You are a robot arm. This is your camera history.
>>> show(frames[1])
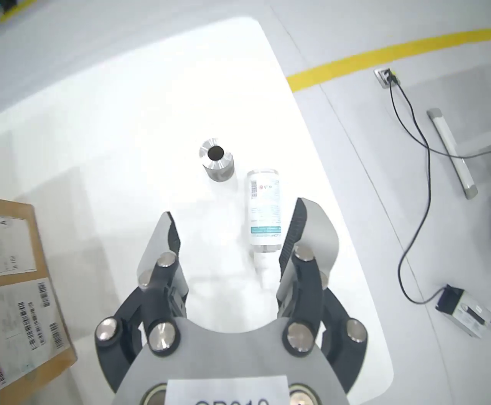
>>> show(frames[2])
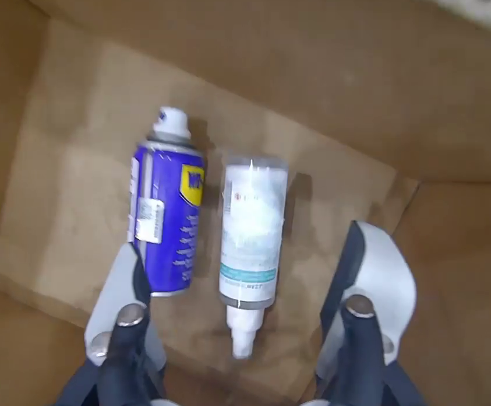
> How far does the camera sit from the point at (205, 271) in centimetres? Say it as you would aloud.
Twenty-two centimetres
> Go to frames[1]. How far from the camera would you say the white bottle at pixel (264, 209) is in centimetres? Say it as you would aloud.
Twenty-one centimetres
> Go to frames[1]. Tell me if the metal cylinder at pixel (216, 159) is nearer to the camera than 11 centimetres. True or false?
False
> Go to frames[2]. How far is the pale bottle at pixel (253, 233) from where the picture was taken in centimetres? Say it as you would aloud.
Seventeen centimetres
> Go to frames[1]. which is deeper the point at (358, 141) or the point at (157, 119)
The point at (358, 141)
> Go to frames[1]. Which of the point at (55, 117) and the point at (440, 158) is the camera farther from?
The point at (440, 158)
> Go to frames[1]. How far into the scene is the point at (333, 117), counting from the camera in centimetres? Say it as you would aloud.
Ninety centimetres
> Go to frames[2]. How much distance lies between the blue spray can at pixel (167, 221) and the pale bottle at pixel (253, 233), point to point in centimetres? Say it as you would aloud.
Five centimetres
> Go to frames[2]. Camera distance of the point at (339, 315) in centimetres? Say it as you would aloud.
Eight centimetres
